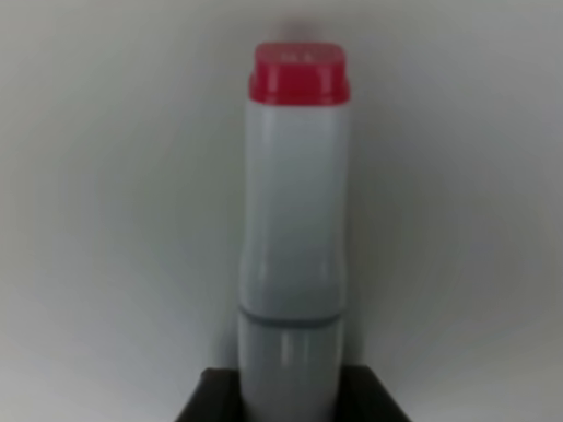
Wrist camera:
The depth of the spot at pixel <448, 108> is 9.7 cm.
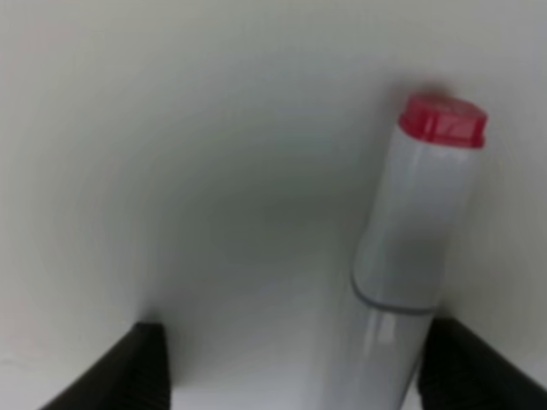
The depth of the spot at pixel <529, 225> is 11.2 cm.
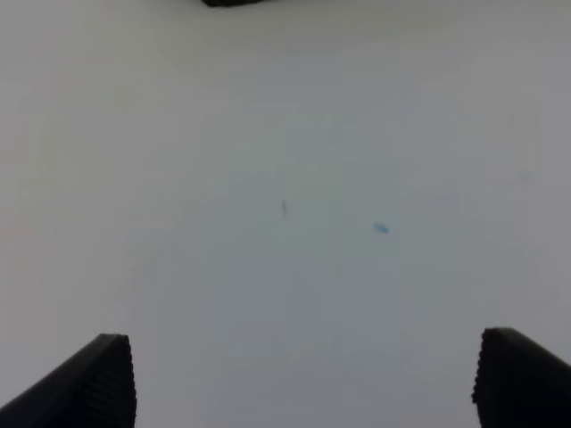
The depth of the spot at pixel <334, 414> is 33.1 cm.
